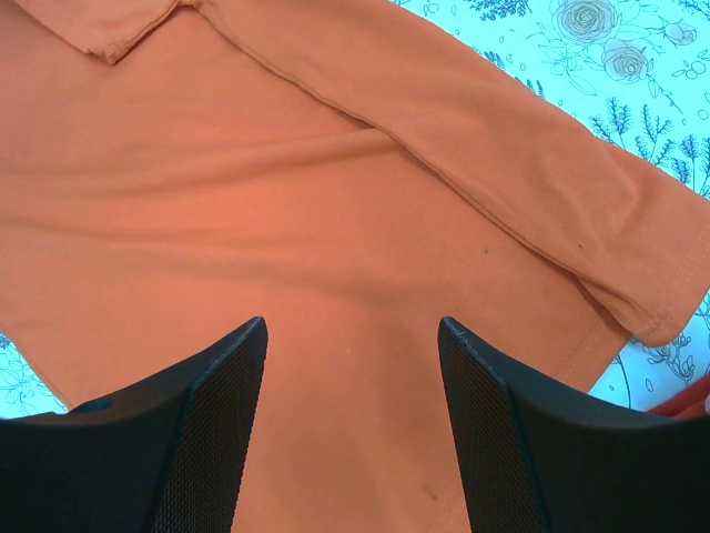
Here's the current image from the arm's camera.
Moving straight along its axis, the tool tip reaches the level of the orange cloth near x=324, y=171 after 5.8 in.
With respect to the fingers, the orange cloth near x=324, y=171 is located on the left.
